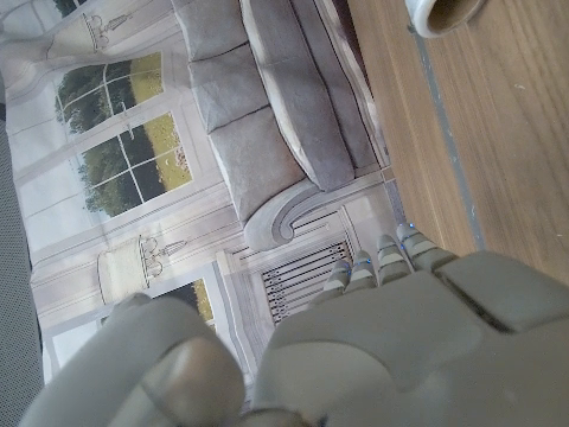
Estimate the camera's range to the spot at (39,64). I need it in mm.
719
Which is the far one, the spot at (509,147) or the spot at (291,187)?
spot at (291,187)
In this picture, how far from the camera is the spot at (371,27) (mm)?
411
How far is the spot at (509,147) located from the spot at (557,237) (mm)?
58
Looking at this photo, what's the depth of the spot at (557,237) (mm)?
134
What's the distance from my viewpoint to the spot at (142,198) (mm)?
618
